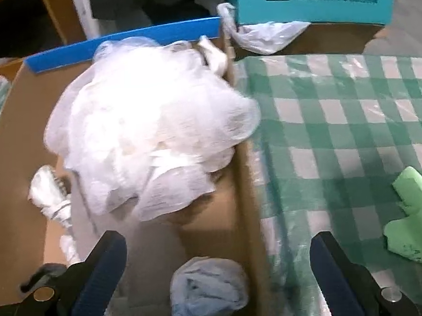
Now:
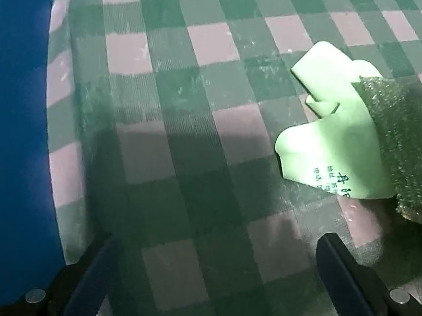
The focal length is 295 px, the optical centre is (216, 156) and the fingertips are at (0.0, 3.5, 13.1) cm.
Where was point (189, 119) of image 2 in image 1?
[340, 212]
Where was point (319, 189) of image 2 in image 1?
[405, 257]
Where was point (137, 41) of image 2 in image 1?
[308, 155]
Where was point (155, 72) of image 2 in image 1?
[321, 179]
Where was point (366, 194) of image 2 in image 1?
out of view
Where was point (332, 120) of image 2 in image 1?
[414, 217]
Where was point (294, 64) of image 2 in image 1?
[393, 181]
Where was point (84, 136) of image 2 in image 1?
[284, 213]
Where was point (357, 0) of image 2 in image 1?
out of view
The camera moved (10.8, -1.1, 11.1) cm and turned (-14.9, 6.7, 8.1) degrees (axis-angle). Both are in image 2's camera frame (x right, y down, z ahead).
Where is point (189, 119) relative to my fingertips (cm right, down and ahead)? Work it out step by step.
In image 1: (340, 212)
Lens distortion: too large to triangulate
Estimated depth ≈ 17.5 cm
Right of the camera = (x − centre x) × depth / focal length = (189 − 216) × 17.5 / 295 = -1.6 cm
Down from the camera = (y − centre y) × depth / focal length = (119 − 156) × 17.5 / 295 = -2.2 cm
From the fingertips = (right, down, depth) − fingertips = (-1.6, -2.2, 17.5) − (0.0, 3.5, 13.1) = (-1.6, -5.7, 4.4) cm
If I closed now, would that point be between the fingertips? no
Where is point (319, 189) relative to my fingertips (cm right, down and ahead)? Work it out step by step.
In image 1: (405, 257)
Lens distortion: too large to triangulate
Estimated depth ≈ 16.8 cm
Right of the camera ≈ 6.1 cm
Down from the camera ≈ 2.0 cm
From the fingertips = (right, down, depth) − fingertips = (6.1, 2.0, 16.8) − (0.0, 3.5, 13.1) = (6.1, -1.5, 3.7) cm
If I closed now, would that point be between the fingertips? no
